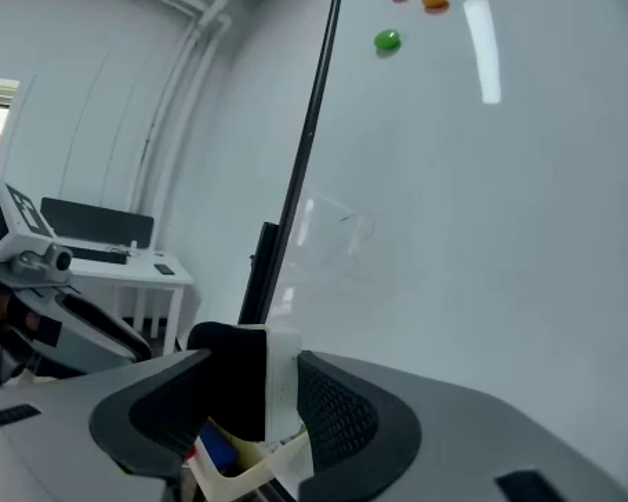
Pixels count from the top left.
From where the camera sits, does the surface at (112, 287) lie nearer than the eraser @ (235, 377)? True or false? false
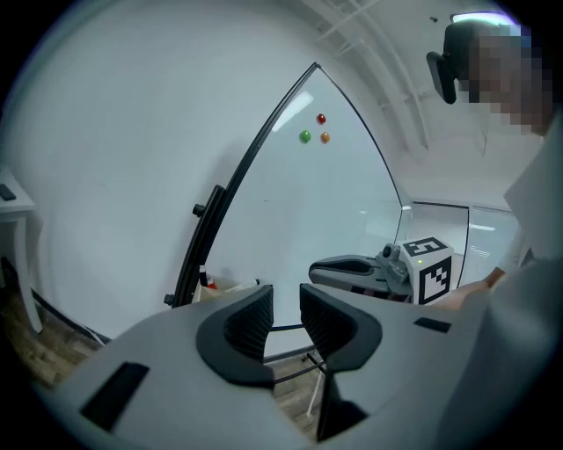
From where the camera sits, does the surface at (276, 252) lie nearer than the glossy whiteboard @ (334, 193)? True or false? true
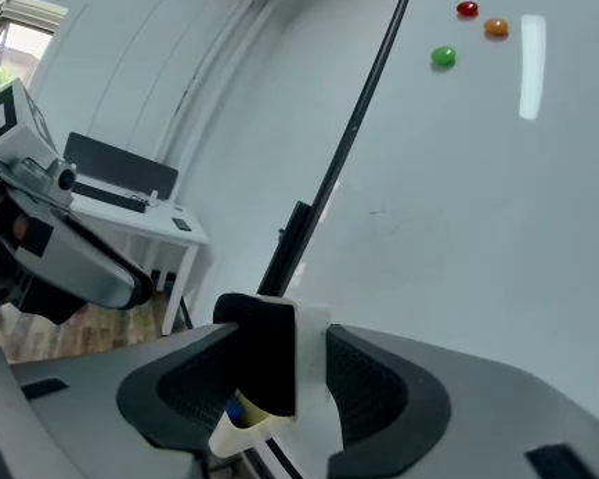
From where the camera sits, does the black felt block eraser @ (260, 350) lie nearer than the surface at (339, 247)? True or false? true
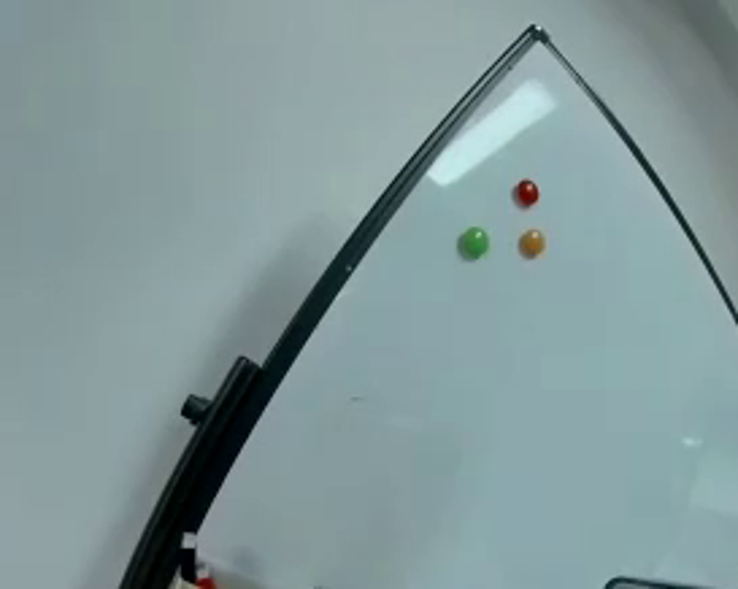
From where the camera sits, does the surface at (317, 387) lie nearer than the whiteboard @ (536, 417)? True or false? true
